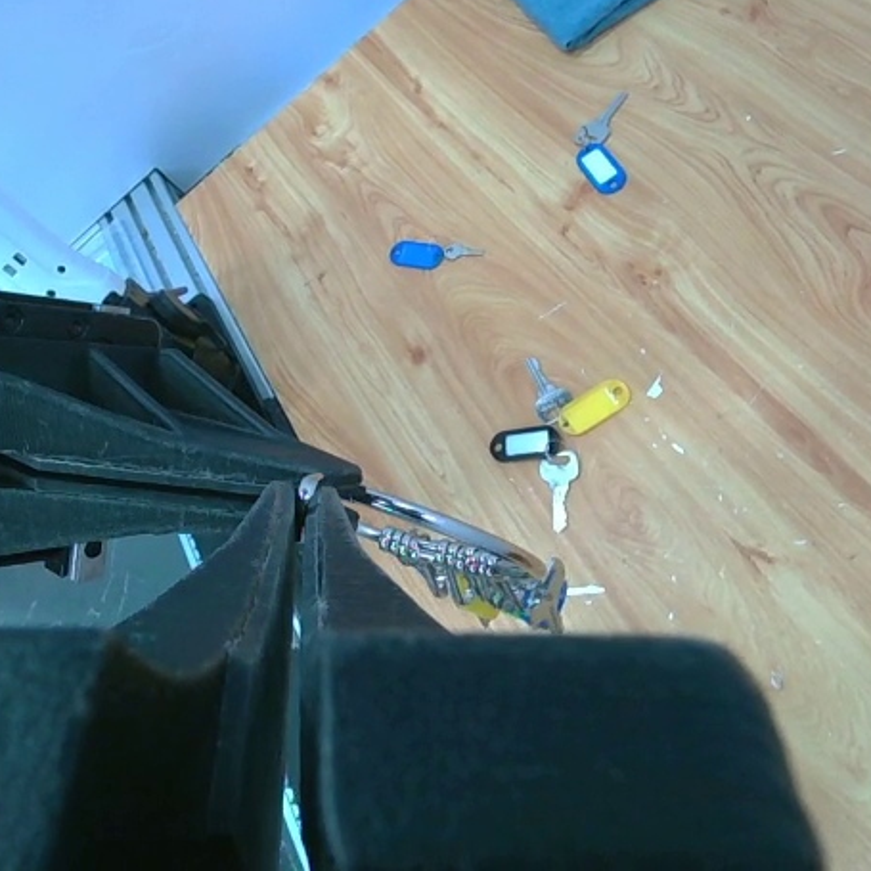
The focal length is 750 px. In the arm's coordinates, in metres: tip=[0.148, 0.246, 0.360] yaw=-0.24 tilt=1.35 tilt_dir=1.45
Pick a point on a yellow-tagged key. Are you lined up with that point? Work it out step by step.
Yellow-tagged key: at (602, 401)
Where the gripper would land if lowered straight down: (600, 675)
Gap right in the picture ≈ 0.026 m
Gap up in the picture ≈ 0.167 m
Picture right, in the arm's axes = (cos(yaw), sin(yaw)) = (cos(-0.24), sin(-0.24)) = (0.971, -0.238)
Picture up, in the arm's axes = (-sin(yaw), cos(yaw)) = (0.238, 0.971)
Move = gap right · picture right + gap up · picture up = 0.026 · (0.971, -0.238) + 0.167 · (0.238, 0.971) = (0.065, 0.156) m
Target = tip + move = (0.148, 0.246) + (0.065, 0.156) = (0.213, 0.402) m
Length of the move = √(0.065² + 0.156²) = 0.169 m
Lined up (within 0.02 m)? 0.169 ≥ 0.02, so no
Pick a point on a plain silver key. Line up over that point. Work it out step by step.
Plain silver key: at (559, 469)
Where the gripper would land if lowered straight down: (600, 675)
Gap right in the picture ≈ -0.007 m
Gap up in the picture ≈ 0.127 m
Picture right, in the arm's axes = (cos(yaw), sin(yaw)) = (cos(-0.24), sin(-0.24)) = (0.971, -0.238)
Picture up, in the arm's axes = (-sin(yaw), cos(yaw)) = (0.238, 0.971)
Move = gap right · picture right + gap up · picture up = -0.007 · (0.971, -0.238) + 0.127 · (0.238, 0.971) = (0.023, 0.125) m
Target = tip + move = (0.148, 0.246) + (0.023, 0.125) = (0.171, 0.371) m
Length of the move = √(0.023² + 0.125²) = 0.127 m
Lined up before the move (within 0.02 m)? 0.127 ≥ 0.02, so no
